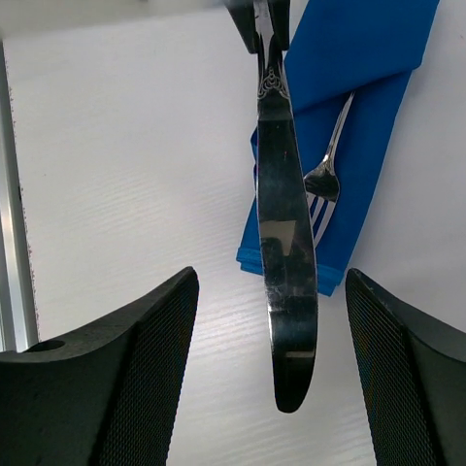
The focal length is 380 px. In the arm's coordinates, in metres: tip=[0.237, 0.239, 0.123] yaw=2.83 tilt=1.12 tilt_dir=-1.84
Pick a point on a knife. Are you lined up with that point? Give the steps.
Knife: at (285, 252)
Going straight down, the gripper lands at: (269, 278)
Error right in the picture ≈ 0.007 m
Error up in the picture ≈ 0.008 m
Picture right, in the arm's axes = (cos(yaw), sin(yaw)) = (cos(2.83), sin(2.83)) = (-0.952, 0.307)
Picture up, in the arm's axes = (-sin(yaw), cos(yaw)) = (-0.307, -0.952)
Move = error right × picture right + error up × picture up = 0.007 × (-0.952, 0.307) + 0.008 × (-0.307, -0.952) = (-0.009, -0.005) m
New position = tip + move = (0.237, 0.239) + (-0.009, -0.005) = (0.228, 0.234) m
Distance to move = √((-0.009)² + (-0.005)²) = 0.010 m
Lined up (within 0.02 m)? 0.010 < 0.02, so yes
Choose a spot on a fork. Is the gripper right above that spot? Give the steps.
Fork: at (324, 183)
Going straight down, the gripper lands at: (269, 278)
Error right in the picture ≈ 0.026 m
Error up in the picture ≈ 0.072 m
Picture right, in the arm's axes = (cos(yaw), sin(yaw)) = (cos(2.83), sin(2.83)) = (-0.952, 0.307)
Picture up, in the arm's axes = (-sin(yaw), cos(yaw)) = (-0.307, -0.952)
Move = error right × picture right + error up × picture up = 0.026 × (-0.952, 0.307) + 0.072 × (-0.307, -0.952) = (-0.047, -0.061) m
New position = tip + move = (0.237, 0.239) + (-0.047, -0.061) = (0.190, 0.178) m
Distance to move = √((-0.047)² + (-0.061)²) = 0.077 m
Lined up (within 0.02 m)? 0.077 ≥ 0.02, so no
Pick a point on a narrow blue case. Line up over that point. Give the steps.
Narrow blue case: at (363, 78)
Going straight down, the gripper lands at: (269, 278)
Error right in the picture ≈ 0.054 m
Error up in the picture ≈ 0.143 m
Picture right, in the arm's axes = (cos(yaw), sin(yaw)) = (cos(2.83), sin(2.83)) = (-0.952, 0.307)
Picture up, in the arm's axes = (-sin(yaw), cos(yaw)) = (-0.307, -0.952)
Move = error right × picture right + error up × picture up = 0.054 × (-0.952, 0.307) + 0.143 × (-0.307, -0.952) = (-0.095, -0.120) m
New position = tip + move = (0.237, 0.239) + (-0.095, -0.120) = (0.142, 0.119) m
Distance to move = √((-0.095)² + (-0.120)²) = 0.153 m
Already lined up (within 0.02 m)? 0.153 ≥ 0.02, so no
